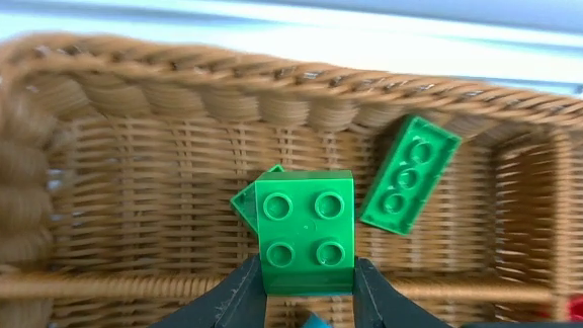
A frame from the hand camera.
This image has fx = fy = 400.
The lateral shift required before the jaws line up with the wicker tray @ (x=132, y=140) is 3.7 in to the left.
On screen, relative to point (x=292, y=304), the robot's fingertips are higher.
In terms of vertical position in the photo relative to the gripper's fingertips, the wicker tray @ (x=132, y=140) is further up.
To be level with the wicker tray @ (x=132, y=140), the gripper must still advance 3.2 in.
